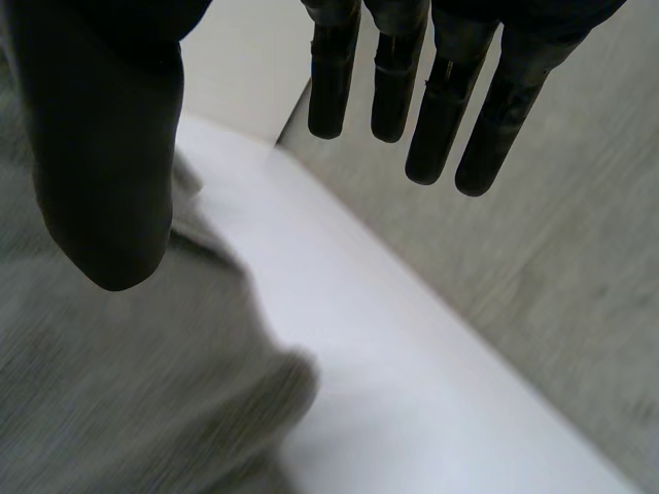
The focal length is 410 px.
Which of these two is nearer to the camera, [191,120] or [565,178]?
[565,178]

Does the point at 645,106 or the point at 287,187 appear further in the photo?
the point at 287,187

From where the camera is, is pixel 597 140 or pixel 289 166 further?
pixel 289 166

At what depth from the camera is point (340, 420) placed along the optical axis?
11.42 inches

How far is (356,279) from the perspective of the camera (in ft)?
1.693

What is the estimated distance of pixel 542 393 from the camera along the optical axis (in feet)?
1.695

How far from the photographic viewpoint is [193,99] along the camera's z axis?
74.4cm

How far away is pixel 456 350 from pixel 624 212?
0.259 meters

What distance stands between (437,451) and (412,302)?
0.834 feet

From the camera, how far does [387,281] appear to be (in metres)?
0.569

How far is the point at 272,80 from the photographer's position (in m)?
0.814

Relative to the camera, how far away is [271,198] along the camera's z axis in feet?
1.939

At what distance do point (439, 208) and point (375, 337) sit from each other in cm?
30.1

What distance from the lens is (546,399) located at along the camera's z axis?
51.2cm

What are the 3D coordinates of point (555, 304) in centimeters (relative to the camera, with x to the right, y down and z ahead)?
(29.6, 7.8, 51.9)

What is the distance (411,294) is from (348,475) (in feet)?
1.148

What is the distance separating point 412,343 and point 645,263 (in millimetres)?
285

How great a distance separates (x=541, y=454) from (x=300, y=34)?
77.5cm

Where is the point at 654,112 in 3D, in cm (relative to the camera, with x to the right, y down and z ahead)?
(38.5, -15.4, 47.1)

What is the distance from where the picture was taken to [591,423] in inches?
18.83

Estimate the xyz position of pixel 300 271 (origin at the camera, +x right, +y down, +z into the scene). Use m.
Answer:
(-0.029, 0.031, 0.452)
